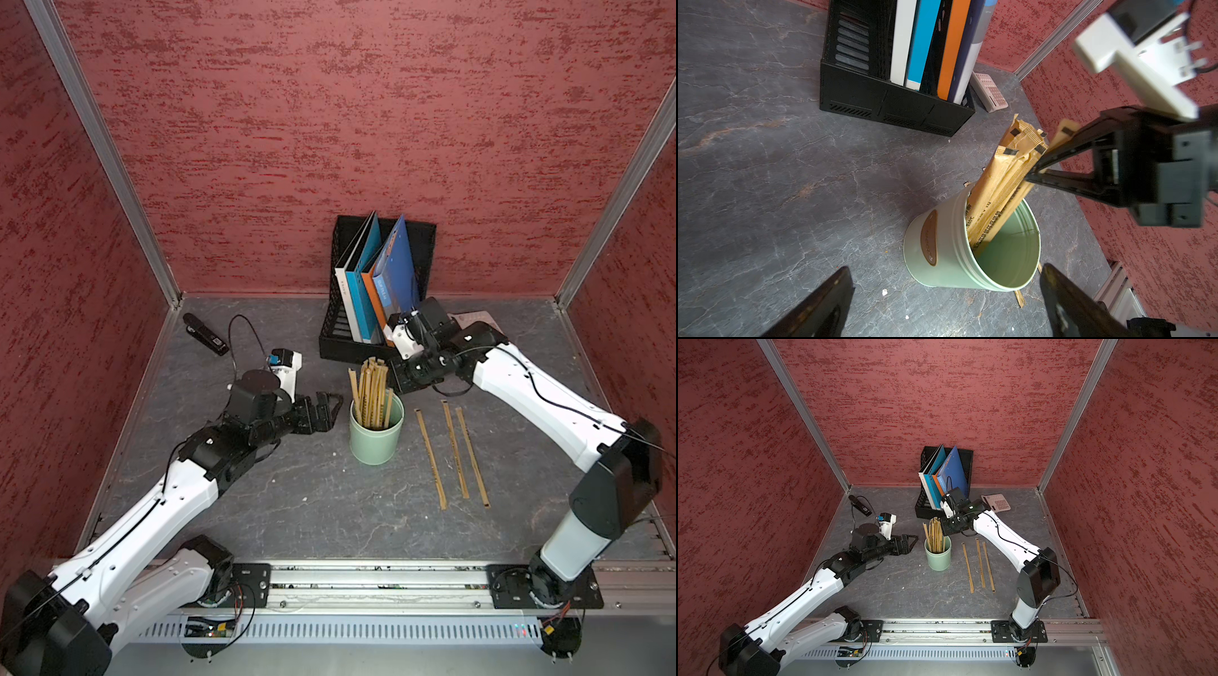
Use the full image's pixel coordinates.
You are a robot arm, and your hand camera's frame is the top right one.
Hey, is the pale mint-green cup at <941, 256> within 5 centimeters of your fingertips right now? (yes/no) no
